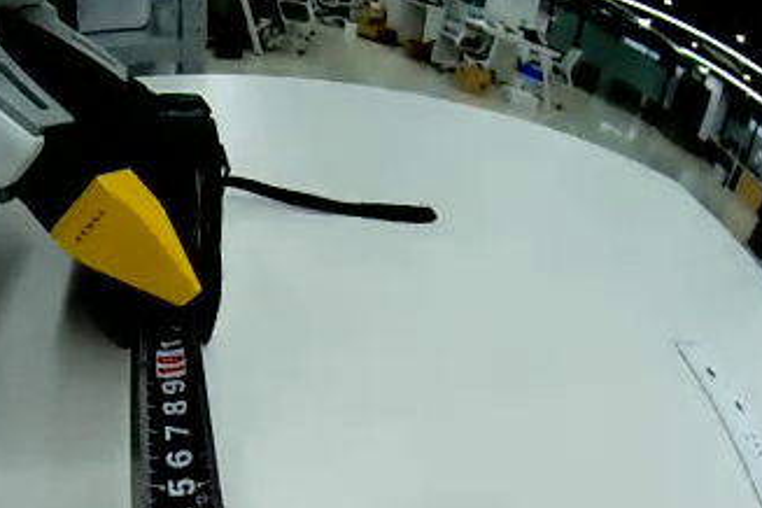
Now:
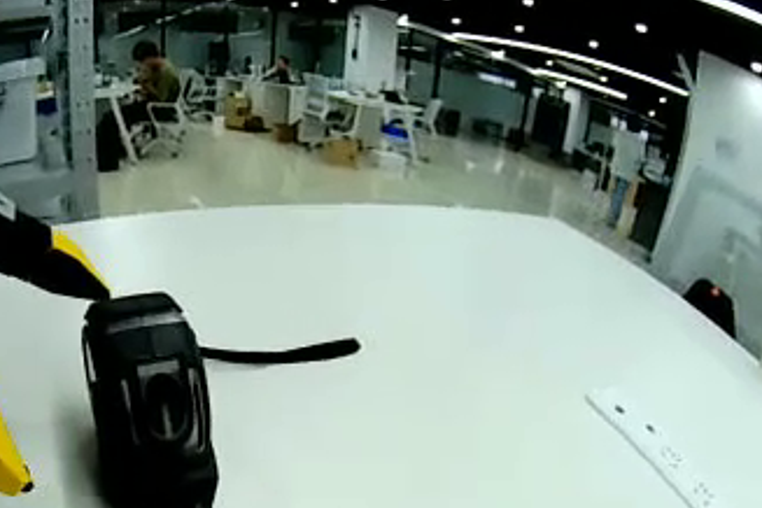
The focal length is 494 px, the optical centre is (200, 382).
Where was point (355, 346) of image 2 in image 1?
[430, 215]
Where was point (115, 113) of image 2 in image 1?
[242, 3]
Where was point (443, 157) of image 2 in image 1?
[577, 110]
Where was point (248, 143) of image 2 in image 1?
[378, 53]
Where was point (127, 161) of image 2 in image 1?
[251, 52]
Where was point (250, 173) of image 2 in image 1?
[376, 83]
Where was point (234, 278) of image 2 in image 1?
[315, 136]
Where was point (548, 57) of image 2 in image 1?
[694, 38]
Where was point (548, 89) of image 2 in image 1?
[691, 71]
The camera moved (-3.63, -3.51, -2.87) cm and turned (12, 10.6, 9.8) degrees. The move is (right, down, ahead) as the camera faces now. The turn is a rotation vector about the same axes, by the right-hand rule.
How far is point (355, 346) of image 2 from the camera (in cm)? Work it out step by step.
Match in image 1: (430, 215)
Lens distortion: too large to triangulate
Depth by eye ≈ 34.0 cm
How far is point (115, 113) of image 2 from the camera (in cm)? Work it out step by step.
Match in image 1: (242, 3)
Lens distortion: too large to triangulate
Depth by eye ≈ 382.1 cm
